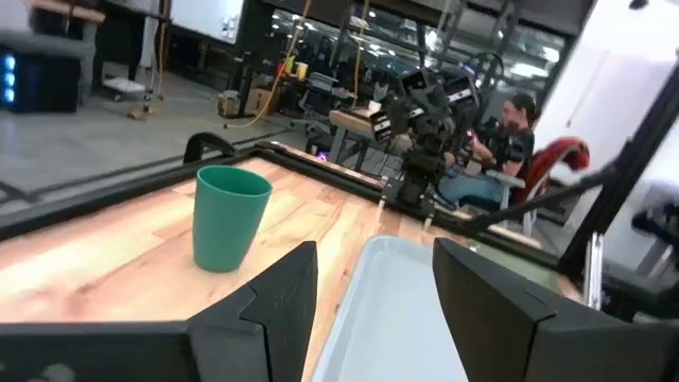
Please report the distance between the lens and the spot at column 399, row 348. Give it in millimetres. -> ~359 millimetres
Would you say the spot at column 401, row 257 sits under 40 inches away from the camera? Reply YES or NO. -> YES
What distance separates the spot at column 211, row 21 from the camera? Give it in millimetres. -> ~4502 millimetres
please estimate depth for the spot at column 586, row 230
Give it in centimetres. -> ~70.5 centimetres
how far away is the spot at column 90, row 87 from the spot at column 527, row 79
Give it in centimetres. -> ~507.7 centimetres
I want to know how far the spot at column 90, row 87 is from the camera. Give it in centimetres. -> ~355.4 centimetres
